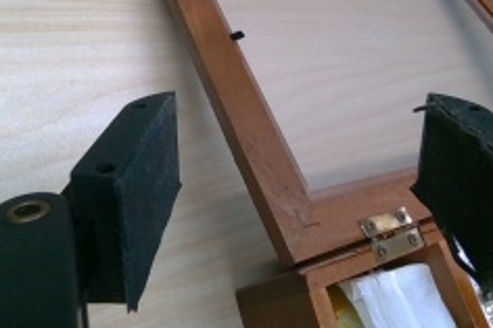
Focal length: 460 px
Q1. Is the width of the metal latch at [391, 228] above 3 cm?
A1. No.

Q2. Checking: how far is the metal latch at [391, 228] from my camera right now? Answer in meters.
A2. 0.163

